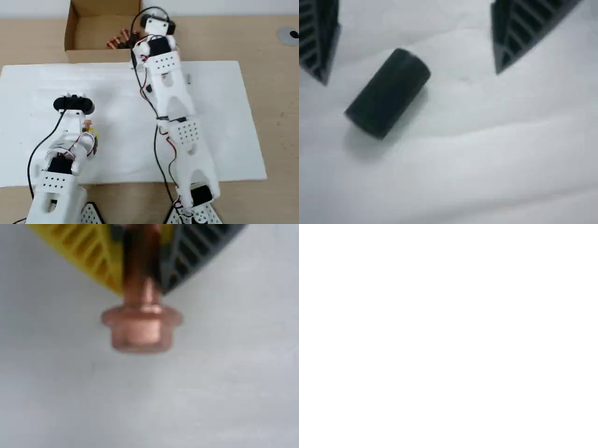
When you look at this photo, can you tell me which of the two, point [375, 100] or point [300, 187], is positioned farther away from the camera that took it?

Point [300, 187].

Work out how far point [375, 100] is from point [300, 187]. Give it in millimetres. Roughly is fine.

160 mm.

